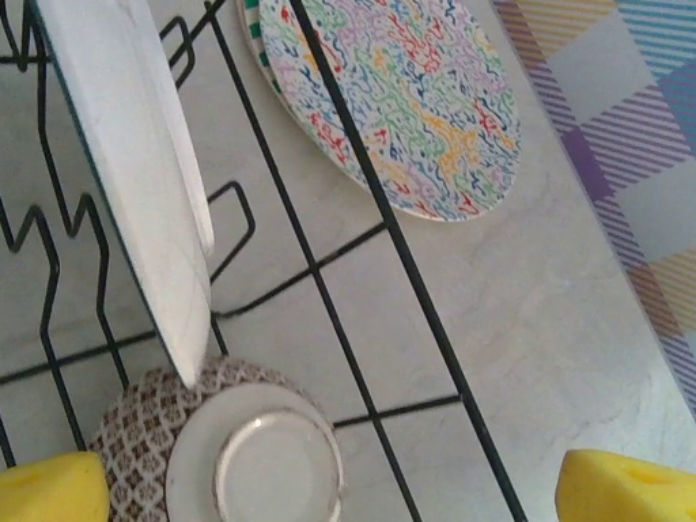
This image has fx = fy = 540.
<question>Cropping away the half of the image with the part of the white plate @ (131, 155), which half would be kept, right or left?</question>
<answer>right</answer>
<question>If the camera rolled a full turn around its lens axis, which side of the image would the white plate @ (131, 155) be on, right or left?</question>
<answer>left</answer>
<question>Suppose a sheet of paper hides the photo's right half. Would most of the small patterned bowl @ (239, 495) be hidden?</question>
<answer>no</answer>
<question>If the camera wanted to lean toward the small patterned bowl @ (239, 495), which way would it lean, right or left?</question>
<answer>left</answer>
